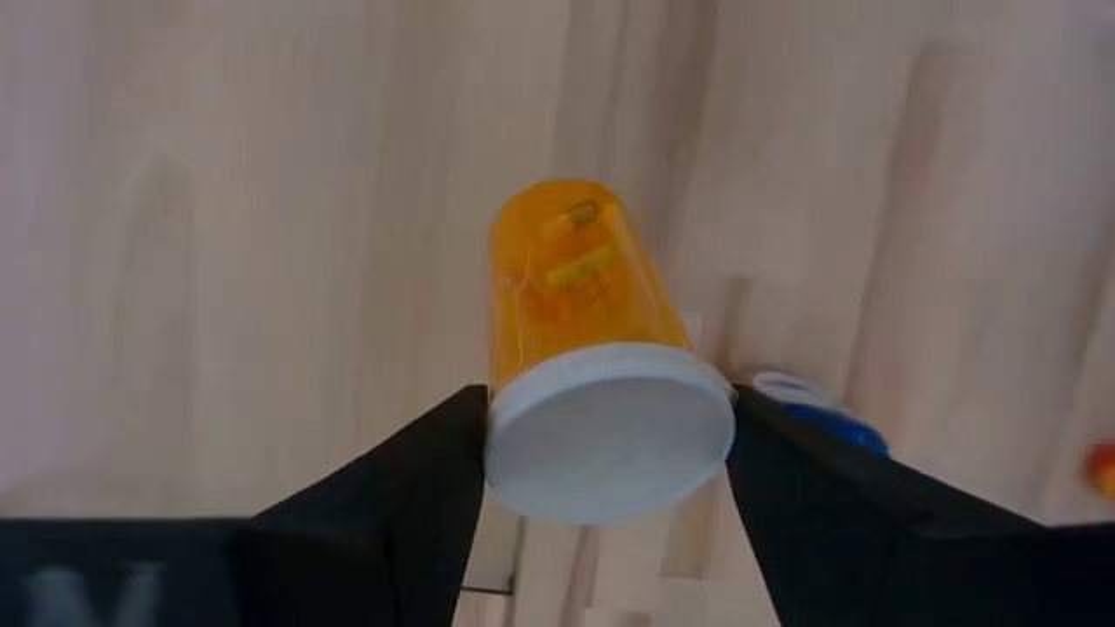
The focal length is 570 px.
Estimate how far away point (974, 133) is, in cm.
31.2
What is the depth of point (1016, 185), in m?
0.318
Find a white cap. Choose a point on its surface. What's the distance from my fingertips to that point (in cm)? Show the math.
Where the fingertips would meet: pixel (613, 418), depth ≈ 11.0 cm
White cap: pixel (614, 418), depth ≈ 9.4 cm
Ahead = object depth − fingertip depth = 9.4 − 11.0 = -1.6 cm
Right of the fingertips ≈ -0.1 cm
Down from the fingertips ≈ -0.3 cm
Straight-line distance = √(ahead² + right² + down²) = √((-1.6)² + (-0.1)² + (-0.3)²) = 1.6 cm
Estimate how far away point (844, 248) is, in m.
0.326
